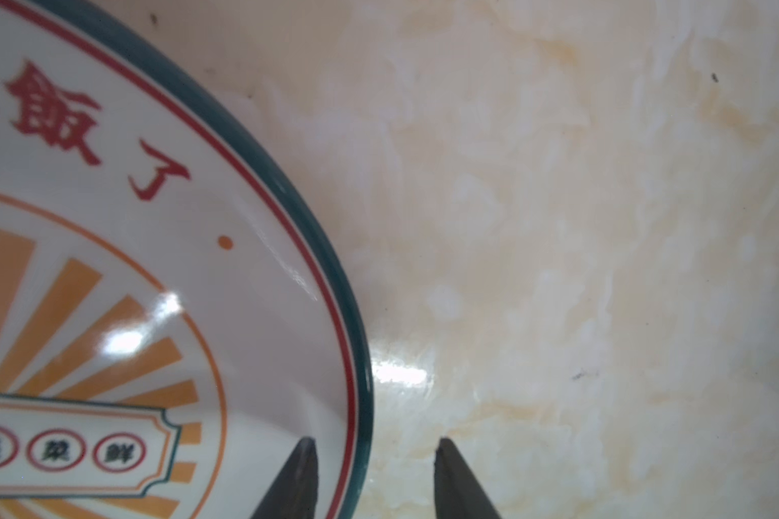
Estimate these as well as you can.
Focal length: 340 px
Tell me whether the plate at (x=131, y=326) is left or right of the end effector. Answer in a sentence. Relative to the end effector, the plate falls on the left.
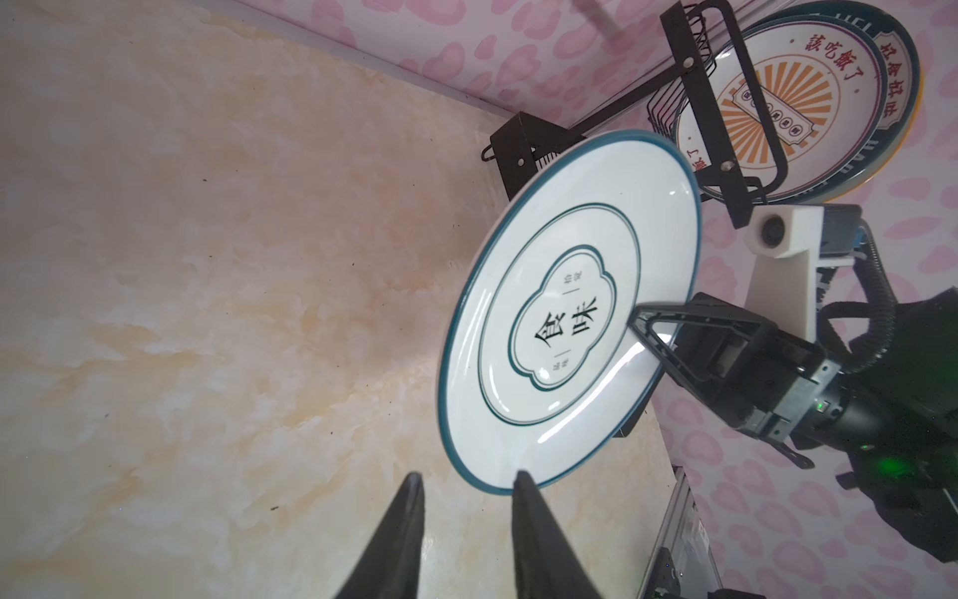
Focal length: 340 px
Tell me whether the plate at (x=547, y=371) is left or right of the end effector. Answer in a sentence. Relative to the end effector, the plate at (x=547, y=371) falls on the right.
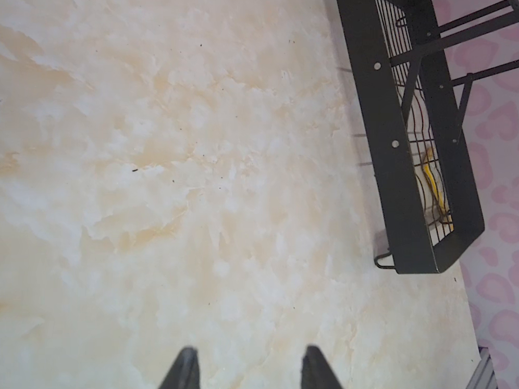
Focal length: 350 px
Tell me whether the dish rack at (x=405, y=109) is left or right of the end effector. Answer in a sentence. Relative to the end effector, the dish rack falls on the right.
